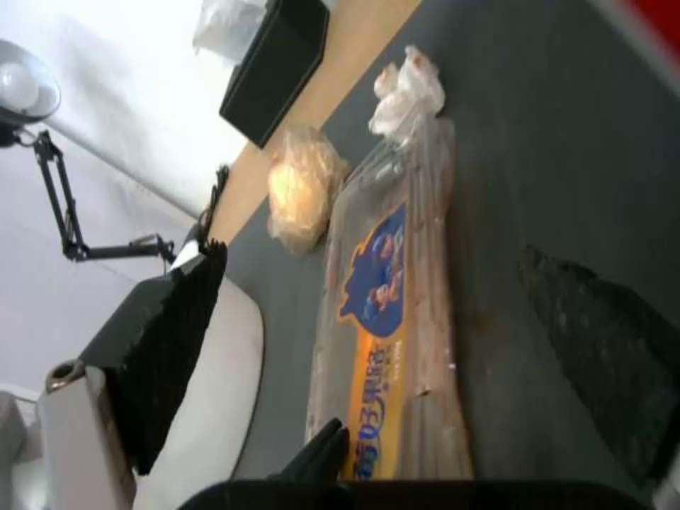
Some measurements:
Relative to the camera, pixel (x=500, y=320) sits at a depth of 17.3 centimetres.
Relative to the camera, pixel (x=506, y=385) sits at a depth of 16.1 centimetres.
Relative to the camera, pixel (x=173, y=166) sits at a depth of 94.5 centimetres.
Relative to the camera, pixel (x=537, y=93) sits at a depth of 20.1 centimetres.
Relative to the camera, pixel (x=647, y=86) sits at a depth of 15.6 centimetres.
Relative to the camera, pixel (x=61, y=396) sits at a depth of 6.1 centimetres.
